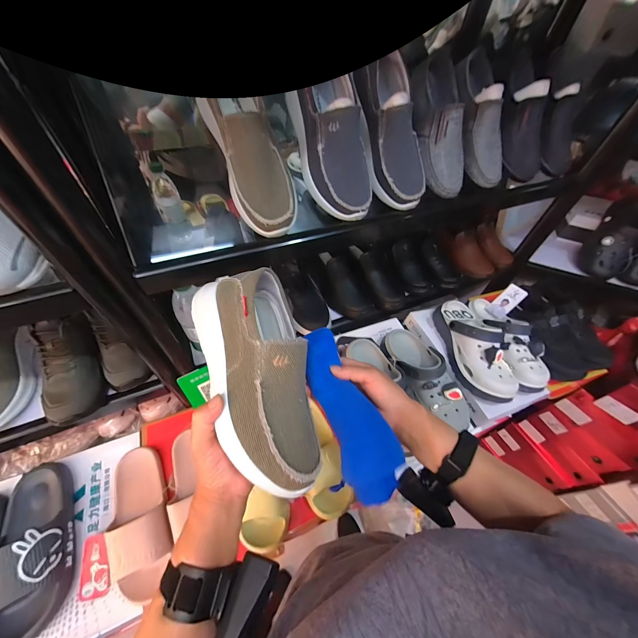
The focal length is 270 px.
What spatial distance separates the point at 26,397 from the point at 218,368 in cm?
51.6

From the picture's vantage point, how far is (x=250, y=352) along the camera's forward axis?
0.956 ft

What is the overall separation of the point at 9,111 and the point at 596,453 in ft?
4.44

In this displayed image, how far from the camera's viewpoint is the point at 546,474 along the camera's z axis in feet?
3.15

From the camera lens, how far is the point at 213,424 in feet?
0.90

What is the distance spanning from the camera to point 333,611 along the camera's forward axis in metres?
0.20

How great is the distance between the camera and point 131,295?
37.4 centimetres

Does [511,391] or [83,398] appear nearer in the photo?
[83,398]

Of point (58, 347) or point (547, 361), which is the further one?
point (547, 361)

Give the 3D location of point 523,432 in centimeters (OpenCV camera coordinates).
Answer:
(76.3, 42.5, 100.7)

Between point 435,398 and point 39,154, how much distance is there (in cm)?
65.1

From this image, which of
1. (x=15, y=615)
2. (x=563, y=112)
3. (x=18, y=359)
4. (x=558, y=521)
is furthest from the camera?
(x=563, y=112)

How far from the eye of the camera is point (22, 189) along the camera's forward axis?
255 millimetres

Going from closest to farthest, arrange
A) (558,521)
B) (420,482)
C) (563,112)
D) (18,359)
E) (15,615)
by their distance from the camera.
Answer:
(558,521)
(420,482)
(15,615)
(18,359)
(563,112)

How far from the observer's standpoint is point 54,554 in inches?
17.93

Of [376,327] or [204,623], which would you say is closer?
[204,623]

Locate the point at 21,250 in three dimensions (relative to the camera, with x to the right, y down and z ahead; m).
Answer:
(-0.346, -0.079, 0.314)

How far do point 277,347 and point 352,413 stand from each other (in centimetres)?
13.0

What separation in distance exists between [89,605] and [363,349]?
66.7 centimetres

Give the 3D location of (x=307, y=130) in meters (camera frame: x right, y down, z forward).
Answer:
(-0.019, -0.307, 0.438)

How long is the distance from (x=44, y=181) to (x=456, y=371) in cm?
70.7

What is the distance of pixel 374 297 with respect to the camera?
72.6 cm

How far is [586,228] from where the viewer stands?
0.91m
